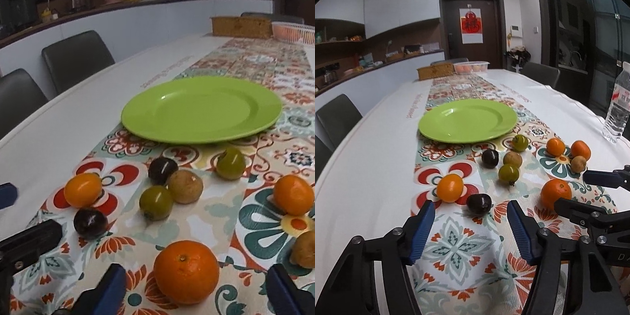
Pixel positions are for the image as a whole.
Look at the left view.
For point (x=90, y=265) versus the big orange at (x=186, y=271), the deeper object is point (x=90, y=265).
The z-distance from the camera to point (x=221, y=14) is 168.3 cm.
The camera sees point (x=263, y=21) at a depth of 83.5 cm.
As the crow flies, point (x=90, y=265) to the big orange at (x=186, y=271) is 8.7 cm.
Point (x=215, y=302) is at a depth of 12.8 cm.
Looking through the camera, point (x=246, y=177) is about 21.3 cm away.
